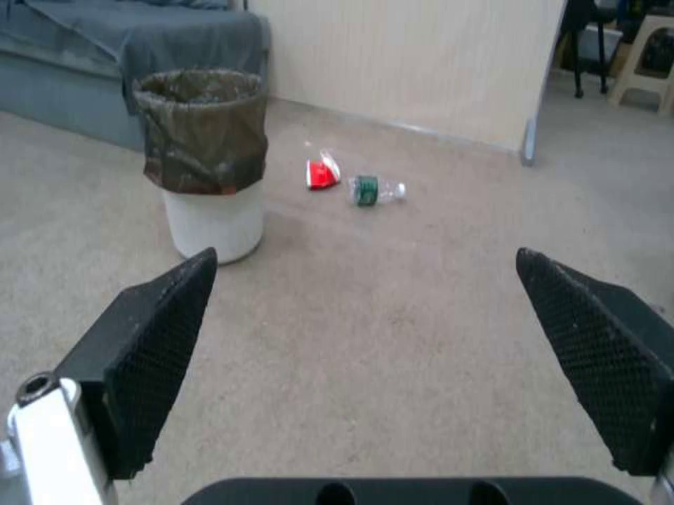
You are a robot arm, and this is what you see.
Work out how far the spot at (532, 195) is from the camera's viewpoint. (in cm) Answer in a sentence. The estimated depth of the spot at (532, 195) from the camera is 107.7 cm.
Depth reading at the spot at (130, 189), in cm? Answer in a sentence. In camera coordinates, the spot at (130, 189) has a depth of 92.1 cm.
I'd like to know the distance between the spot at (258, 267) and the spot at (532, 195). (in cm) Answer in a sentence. The real-world distance between the spot at (258, 267) and the spot at (532, 195) is approximately 88.5 cm.
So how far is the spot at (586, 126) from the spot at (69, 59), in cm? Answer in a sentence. The estimated distance from the spot at (69, 59) to the spot at (586, 126) is 233.7 cm.
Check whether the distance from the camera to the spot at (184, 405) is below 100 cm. yep
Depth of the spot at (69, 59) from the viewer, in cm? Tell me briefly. The depth at the spot at (69, 59) is 102.5 cm.
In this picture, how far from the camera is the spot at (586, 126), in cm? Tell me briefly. The spot at (586, 126) is at a depth of 185.9 cm.
